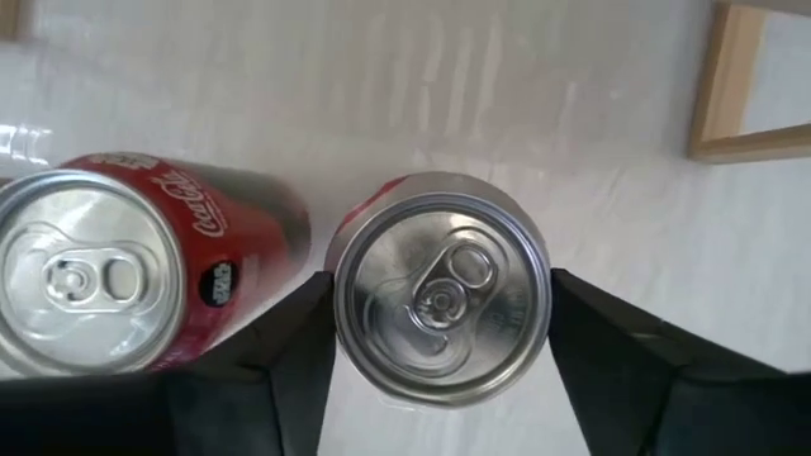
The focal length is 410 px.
Does the silver-and-red can near column 153, row 245 lie on the left-hand or right-hand side of the gripper?

left

My hand camera: how far up or down to the silver-and-red can near column 153, row 245 from my aim? Roughly is fine. Say it as you would aloud.

up: two centimetres

